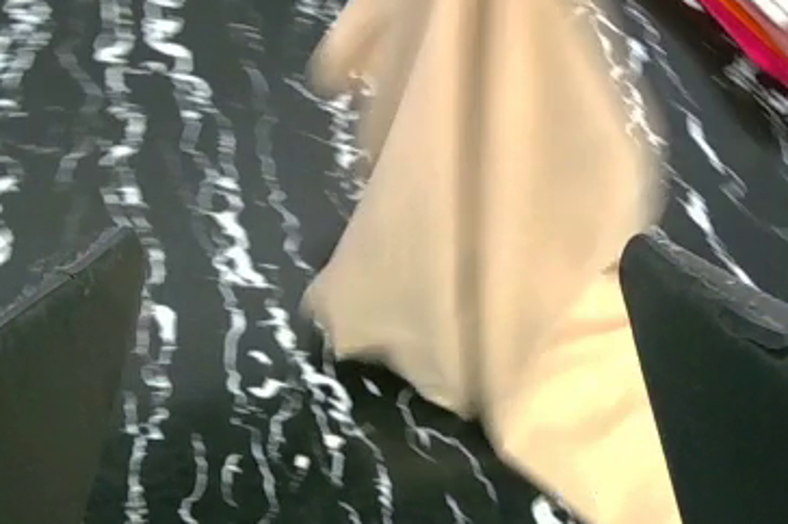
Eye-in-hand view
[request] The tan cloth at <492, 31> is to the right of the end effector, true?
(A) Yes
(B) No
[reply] (A)
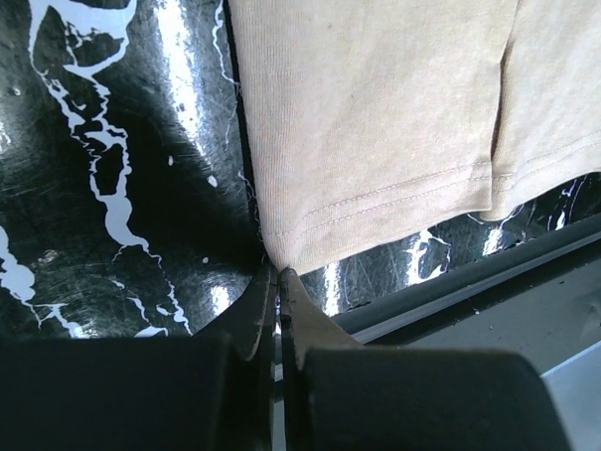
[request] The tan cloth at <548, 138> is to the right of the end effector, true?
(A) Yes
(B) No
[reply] (A)
